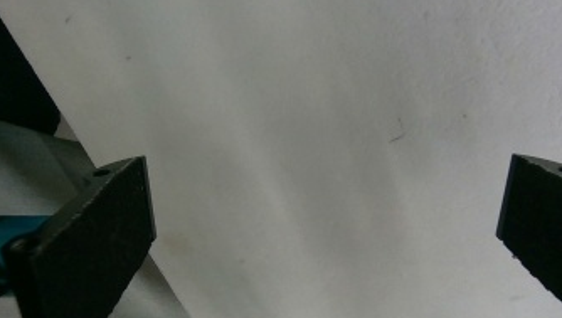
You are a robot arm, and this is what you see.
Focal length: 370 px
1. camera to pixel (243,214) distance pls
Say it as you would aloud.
thirteen centimetres
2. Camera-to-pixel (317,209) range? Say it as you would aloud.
thirteen centimetres
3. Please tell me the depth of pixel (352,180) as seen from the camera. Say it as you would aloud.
thirteen centimetres
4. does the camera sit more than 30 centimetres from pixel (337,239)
nope
